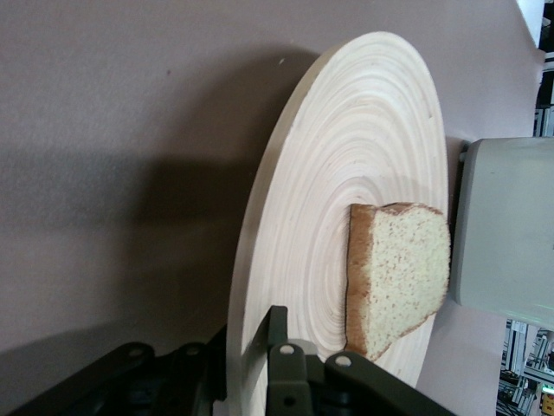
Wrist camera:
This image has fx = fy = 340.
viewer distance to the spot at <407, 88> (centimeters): 23.9
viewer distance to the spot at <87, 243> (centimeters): 13.0
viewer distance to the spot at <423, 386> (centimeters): 46.3
